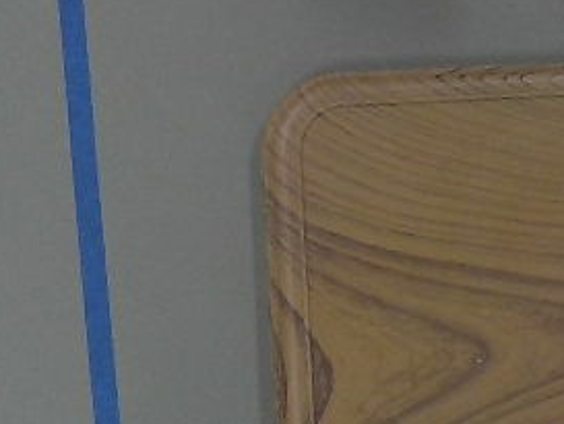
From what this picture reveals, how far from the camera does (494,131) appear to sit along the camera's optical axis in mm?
387

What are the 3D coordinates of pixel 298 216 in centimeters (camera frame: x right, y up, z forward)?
(0.7, -0.1, 38.5)

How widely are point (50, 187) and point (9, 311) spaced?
52 millimetres

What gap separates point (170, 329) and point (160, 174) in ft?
0.21

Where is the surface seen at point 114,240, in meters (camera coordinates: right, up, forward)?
(-0.068, -0.011, 0.394)

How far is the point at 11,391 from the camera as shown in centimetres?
39.4

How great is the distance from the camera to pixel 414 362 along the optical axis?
1.278 ft

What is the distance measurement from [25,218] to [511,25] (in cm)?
21.6

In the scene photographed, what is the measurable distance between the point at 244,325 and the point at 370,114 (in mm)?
100

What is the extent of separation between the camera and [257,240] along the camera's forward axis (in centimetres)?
39.7

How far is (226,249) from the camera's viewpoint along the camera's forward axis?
0.40 m

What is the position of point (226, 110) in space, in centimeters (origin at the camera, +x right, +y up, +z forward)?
(-2.3, 4.2, 39.3)

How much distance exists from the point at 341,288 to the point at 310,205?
0.04m

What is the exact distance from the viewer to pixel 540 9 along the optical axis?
39.9cm

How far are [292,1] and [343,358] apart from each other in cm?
14.7

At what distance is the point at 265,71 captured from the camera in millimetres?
393

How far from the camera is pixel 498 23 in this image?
398 mm

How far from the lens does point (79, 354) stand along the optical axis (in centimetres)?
39.5
